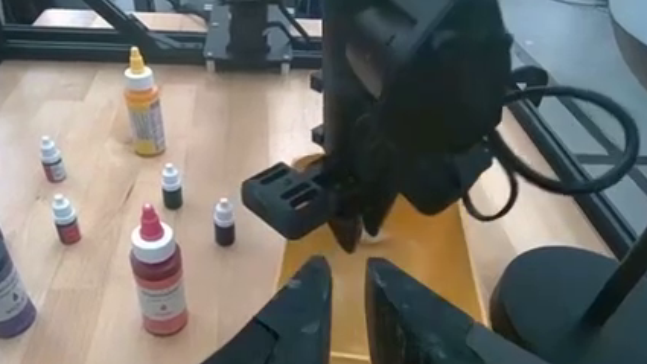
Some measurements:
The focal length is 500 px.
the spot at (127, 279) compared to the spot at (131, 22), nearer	The spot at (127, 279).
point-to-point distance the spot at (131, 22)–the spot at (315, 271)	0.686m.
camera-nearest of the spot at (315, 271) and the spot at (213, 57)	The spot at (315, 271).
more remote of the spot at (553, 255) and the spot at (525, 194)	The spot at (525, 194).
